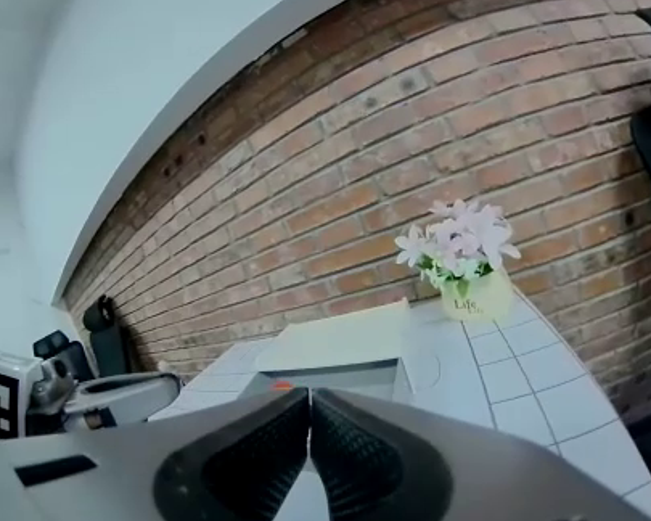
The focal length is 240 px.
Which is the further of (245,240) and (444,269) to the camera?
(245,240)

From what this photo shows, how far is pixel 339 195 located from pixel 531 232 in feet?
1.361

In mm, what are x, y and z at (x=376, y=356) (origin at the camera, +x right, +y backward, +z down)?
(65, -286, 118)

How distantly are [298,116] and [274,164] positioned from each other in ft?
0.423

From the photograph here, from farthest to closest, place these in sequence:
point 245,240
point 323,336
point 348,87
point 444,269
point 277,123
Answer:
point 245,240
point 277,123
point 348,87
point 323,336
point 444,269

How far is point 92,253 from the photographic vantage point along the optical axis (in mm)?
1069

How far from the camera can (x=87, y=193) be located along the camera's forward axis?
693 mm

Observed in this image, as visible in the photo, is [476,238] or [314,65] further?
[314,65]

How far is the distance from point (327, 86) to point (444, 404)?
62.2 centimetres

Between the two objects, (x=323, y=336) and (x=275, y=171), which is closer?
(x=323, y=336)

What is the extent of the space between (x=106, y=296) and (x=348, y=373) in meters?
1.524

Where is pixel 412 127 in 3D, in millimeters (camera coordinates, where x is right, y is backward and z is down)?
(179, -457, -270)

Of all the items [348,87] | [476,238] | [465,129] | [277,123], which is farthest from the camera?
[277,123]

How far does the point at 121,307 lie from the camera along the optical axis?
1.072 meters

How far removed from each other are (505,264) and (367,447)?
54.1 centimetres

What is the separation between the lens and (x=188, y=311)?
835mm

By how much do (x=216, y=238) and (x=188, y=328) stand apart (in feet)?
1.434

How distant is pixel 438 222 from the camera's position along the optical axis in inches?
19.11

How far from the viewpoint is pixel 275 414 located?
72mm

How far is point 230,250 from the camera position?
0.686 meters

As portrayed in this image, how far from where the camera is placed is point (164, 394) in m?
0.166

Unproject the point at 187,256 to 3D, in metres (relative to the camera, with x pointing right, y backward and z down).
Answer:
(-0.474, -0.761, -0.018)

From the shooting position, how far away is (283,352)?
386mm
